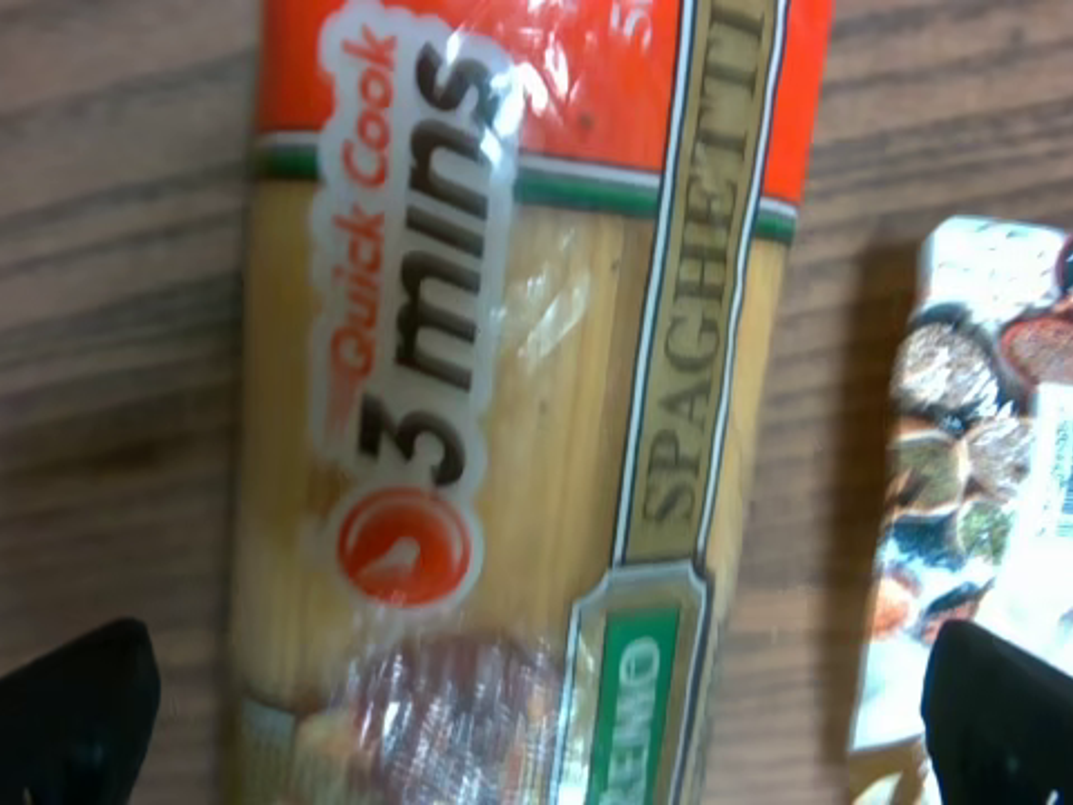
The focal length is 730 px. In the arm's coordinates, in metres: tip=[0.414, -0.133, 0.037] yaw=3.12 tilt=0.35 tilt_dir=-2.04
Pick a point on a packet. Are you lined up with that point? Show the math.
Packet: pixel (530, 157)
Spot straight below the gripper: (515, 635)
Offset right in the picture: about 0.001 m
Offset up in the picture: about 0.064 m
Picture right, in the arm's axes = (cos(yaw), sin(yaw)) = (cos(3.12), sin(3.12)) = (-1.000, 0.022)
Picture up, in the arm's axes = (-sin(yaw), cos(yaw)) = (-0.022, -1.000)
Move = offset right * picture right + offset up * picture up = 0.001 * (-1.000, 0.022) + 0.064 * (-0.022, -1.000) = (-0.002, -0.064) m
Goal = tip + move = (0.414, -0.133) + (-0.002, -0.064) = (0.412, -0.197) m
Distance to move = sqrt((-0.002)^2 + (-0.064)^2) = 0.064 m
Lined up (within 0.02 m)? 0.064 >= 0.02, so no
